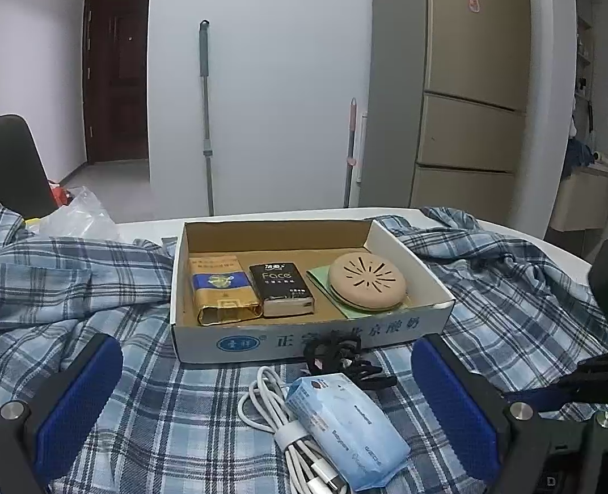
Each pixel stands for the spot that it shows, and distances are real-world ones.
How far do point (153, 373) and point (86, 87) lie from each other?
420.6 cm

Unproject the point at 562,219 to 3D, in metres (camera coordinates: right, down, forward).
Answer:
(1.464, -0.138, 1.562)

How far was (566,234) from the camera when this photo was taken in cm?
160.8

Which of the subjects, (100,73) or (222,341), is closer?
(222,341)

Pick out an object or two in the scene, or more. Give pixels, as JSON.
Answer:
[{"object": "white charging cable", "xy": [296, 442]}]

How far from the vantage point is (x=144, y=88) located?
10.905 ft

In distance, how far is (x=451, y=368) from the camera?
89 mm

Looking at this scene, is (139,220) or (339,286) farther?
(139,220)

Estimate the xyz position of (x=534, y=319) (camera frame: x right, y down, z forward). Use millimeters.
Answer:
(270, 85, 335)

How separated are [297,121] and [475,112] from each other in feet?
2.425

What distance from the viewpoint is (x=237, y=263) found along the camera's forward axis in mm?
355

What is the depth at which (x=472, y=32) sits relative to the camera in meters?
0.931

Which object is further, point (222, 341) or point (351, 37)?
point (351, 37)

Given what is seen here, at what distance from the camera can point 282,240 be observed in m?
0.423

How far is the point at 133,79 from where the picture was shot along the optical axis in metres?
3.245

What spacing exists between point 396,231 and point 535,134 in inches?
53.23

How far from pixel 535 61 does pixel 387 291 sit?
1620 mm

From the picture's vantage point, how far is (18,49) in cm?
166.1
